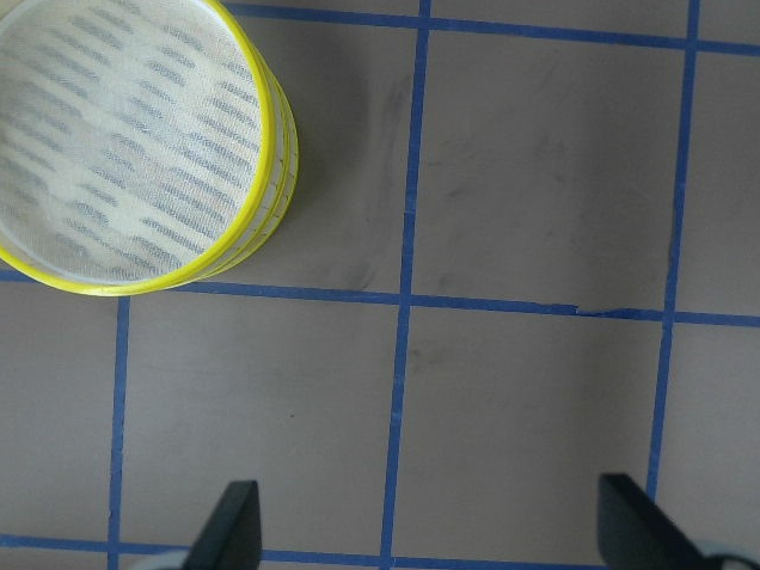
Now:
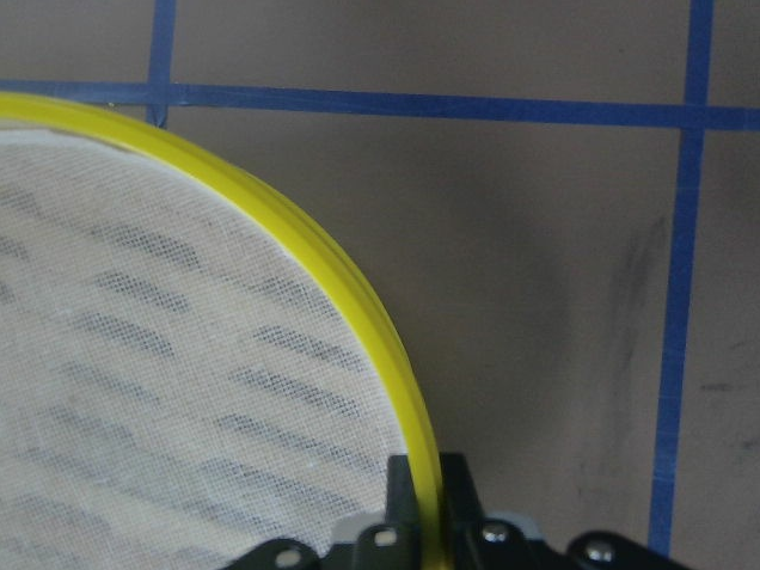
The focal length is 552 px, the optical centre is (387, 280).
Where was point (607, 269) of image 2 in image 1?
[380, 102]
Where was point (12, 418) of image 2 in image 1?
[83, 133]
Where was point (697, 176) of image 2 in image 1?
[425, 54]
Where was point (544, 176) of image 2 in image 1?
[347, 52]
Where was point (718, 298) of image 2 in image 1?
[436, 117]
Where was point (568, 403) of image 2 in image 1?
[361, 172]
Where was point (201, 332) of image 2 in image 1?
[169, 94]
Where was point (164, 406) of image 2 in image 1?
[152, 129]
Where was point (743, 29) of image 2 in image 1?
out of view
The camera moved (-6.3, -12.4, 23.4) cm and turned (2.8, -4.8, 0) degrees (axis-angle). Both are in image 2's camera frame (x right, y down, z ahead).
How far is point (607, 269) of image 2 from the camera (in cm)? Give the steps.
Match in image 1: (380, 102)
Lens distortion: small
Without the rotation = (380, 102) rotated by (-2.8, 4.8, 0) degrees = (426, 131)
Disparity in x = 426 - 607 = -181 px
Pixels from centre = 426 - 387 = 39 px
Depth = (focal length * move right - pixels from centre * move ahead) / disparity = (552 * (-6.3) - 39 * 23.4) / (-181) = (-3477.6 - 912.6) / (-181) = -4390.2 / (-181) = 24.3 cm
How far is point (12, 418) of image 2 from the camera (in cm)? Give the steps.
Match in image 1: (83, 133)
Lens distortion: small
Without the rotation = (83, 133) rotated by (-2.8, 4.8, 0) degrees = (144, 167)
Disparity in y = 167 - 418 = -251 px
Pixels from centre = 167 - 280 = -113 px
Depth = (focal length * move down - pixels from centre * move ahead) / disparity = (552 * (-12.4) - (-113) * 23.4) / (-251) = (-6844.8 - (-2644.2)) / (-251) = -4200.6 / (-251) = 16.7 cm
